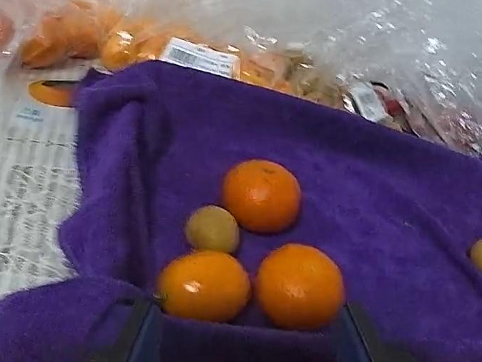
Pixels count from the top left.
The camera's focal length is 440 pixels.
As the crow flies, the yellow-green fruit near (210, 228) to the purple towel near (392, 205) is 16.4 cm.
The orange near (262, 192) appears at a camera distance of 22.4 cm.
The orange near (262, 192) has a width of 4.2 cm.
